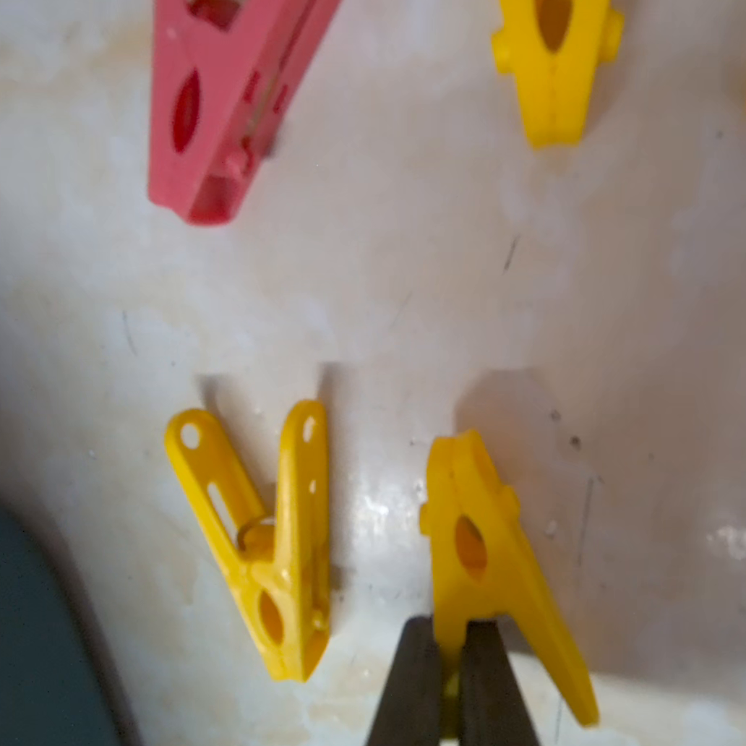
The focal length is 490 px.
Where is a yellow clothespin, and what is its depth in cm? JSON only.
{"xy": [563, 28], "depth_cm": 6.5}
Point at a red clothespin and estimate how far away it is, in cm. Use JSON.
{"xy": [235, 46], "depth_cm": 7.3}
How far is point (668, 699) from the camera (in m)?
0.094
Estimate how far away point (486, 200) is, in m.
0.080
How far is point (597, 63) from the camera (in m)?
0.064
